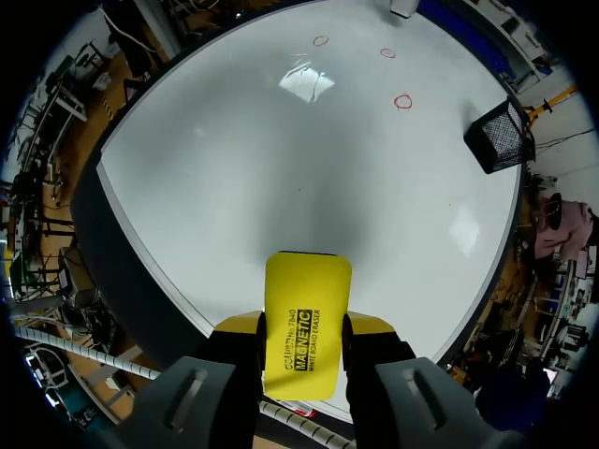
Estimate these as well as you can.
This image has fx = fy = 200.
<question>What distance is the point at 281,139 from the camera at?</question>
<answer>18.3 cm, roughly.</answer>
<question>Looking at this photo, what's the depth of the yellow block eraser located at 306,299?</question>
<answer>The depth is 9.7 cm.</answer>
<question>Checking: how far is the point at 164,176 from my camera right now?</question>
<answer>17.6 cm or so.</answer>
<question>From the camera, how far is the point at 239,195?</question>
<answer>Roughly 17.9 cm.</answer>
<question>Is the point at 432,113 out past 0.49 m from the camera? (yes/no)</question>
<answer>no</answer>
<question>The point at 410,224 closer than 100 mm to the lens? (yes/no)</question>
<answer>no</answer>
